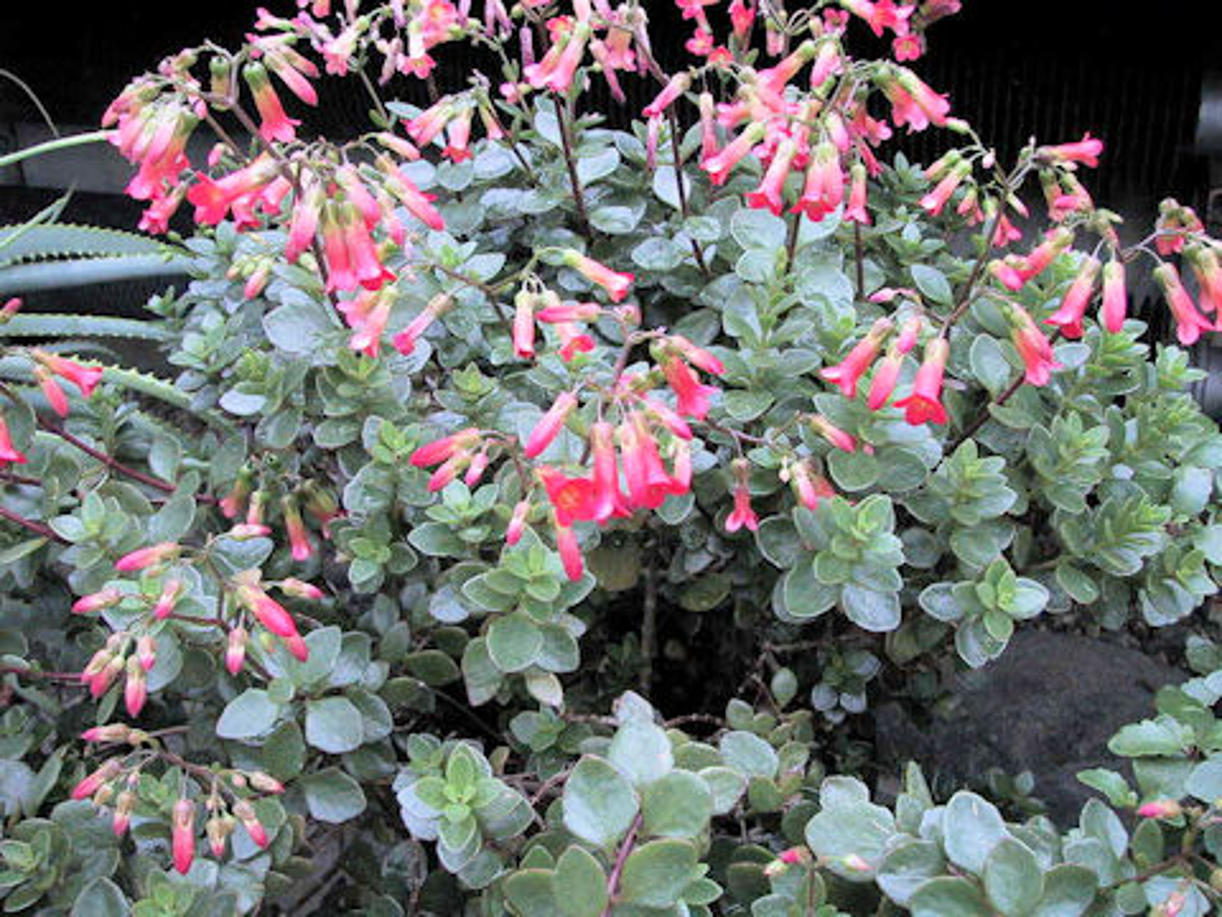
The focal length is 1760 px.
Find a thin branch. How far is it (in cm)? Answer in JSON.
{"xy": [115, 462], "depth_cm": 63.3}
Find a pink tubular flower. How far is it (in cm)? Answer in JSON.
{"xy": [604, 472], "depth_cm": 49.7}
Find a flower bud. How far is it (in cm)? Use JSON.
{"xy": [184, 834], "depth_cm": 51.7}
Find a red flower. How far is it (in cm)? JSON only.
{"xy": [1075, 299], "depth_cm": 55.7}
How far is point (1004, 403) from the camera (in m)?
0.601
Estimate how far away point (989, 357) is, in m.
0.591
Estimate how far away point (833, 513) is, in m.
0.552
